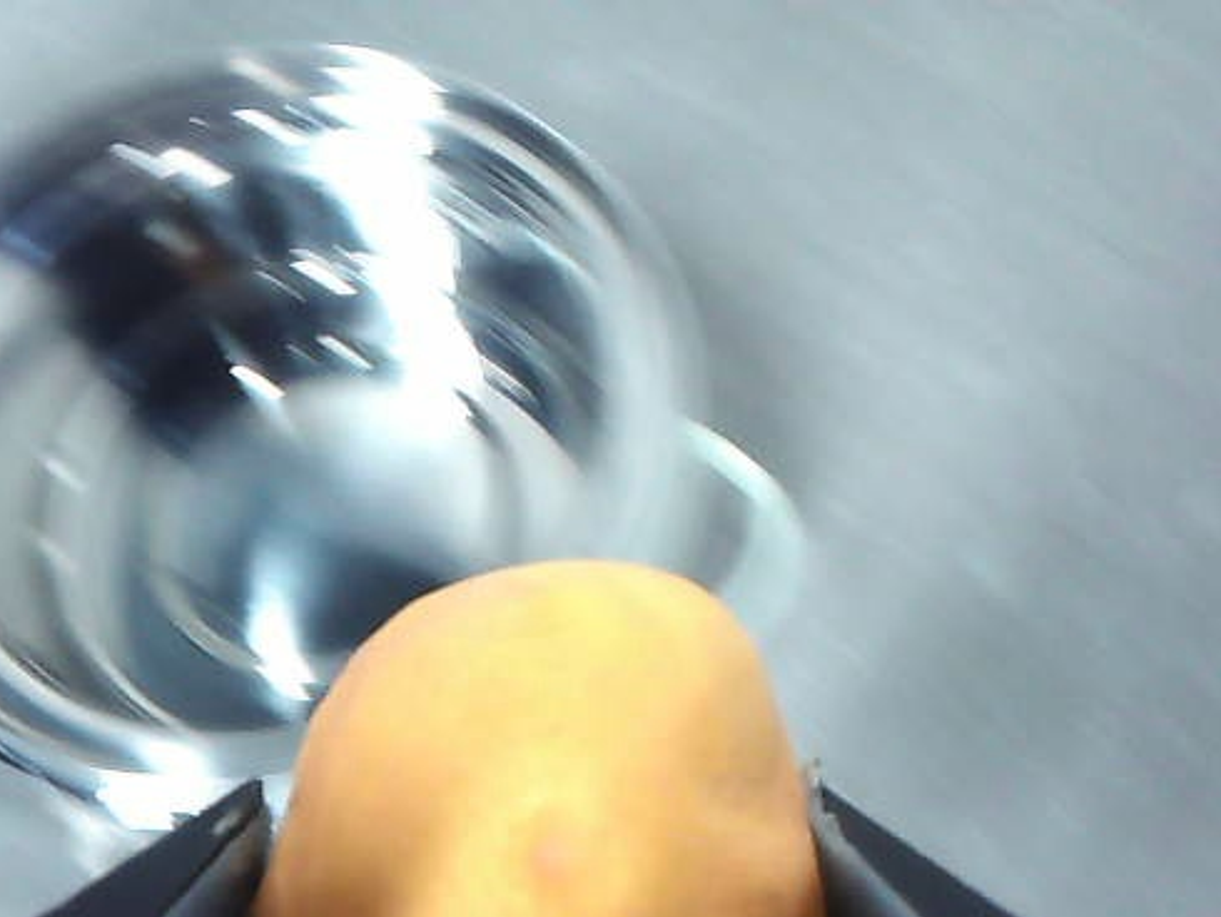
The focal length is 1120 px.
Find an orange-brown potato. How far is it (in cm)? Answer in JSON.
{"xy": [544, 873], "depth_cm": 8.6}
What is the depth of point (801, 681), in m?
0.425
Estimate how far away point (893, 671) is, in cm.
42.4
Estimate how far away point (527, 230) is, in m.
0.339
